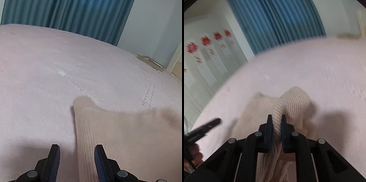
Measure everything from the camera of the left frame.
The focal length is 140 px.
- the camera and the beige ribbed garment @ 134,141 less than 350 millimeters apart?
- Yes.
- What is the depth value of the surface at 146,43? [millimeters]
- 2141 millimeters.
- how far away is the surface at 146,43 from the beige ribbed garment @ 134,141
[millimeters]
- 2295 millimeters.
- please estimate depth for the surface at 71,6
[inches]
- 65.5 inches.
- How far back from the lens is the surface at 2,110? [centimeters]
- 23.3 centimeters.
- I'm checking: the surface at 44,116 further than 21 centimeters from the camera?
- Yes.
